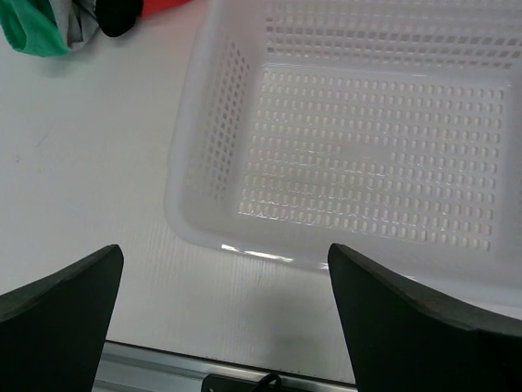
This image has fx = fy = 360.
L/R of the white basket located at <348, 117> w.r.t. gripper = right
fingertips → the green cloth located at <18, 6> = 40.1 cm
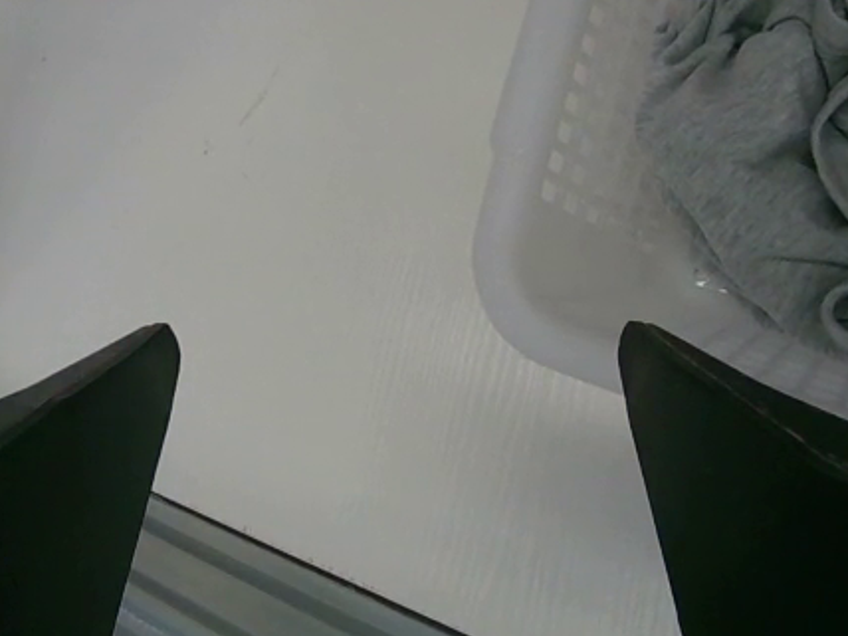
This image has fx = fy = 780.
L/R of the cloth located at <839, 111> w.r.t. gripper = right
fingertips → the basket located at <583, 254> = 13.4 cm
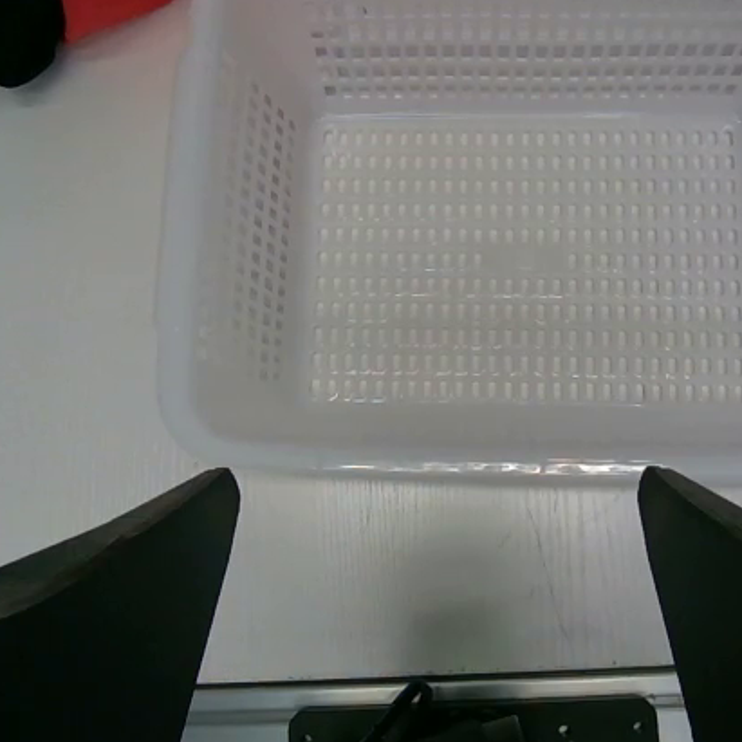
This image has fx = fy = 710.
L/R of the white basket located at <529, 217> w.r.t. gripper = right
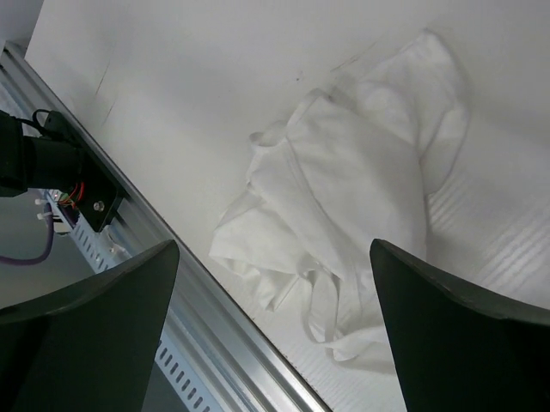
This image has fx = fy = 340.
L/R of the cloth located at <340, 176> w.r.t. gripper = right
